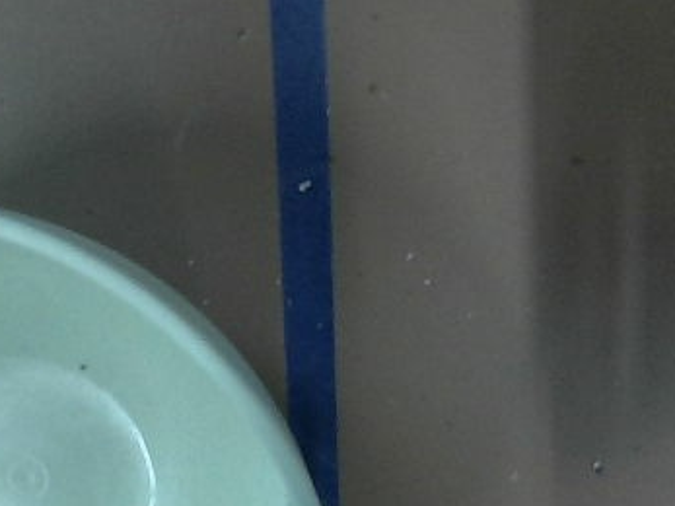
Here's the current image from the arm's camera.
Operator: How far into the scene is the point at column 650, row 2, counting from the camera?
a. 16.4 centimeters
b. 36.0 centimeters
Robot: a.
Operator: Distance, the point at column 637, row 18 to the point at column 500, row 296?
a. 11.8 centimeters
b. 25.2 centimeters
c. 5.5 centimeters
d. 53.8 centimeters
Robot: c.
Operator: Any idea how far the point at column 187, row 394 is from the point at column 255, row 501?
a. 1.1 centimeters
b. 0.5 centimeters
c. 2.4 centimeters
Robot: c.
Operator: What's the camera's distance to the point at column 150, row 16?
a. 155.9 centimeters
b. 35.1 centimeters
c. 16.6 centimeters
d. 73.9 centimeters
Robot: c.
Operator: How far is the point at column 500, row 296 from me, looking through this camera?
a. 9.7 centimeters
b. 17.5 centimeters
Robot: b.
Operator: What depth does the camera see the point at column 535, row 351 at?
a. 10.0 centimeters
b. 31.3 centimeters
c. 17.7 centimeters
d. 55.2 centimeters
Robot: c.
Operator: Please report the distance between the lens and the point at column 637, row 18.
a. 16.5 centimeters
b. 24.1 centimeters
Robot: a.
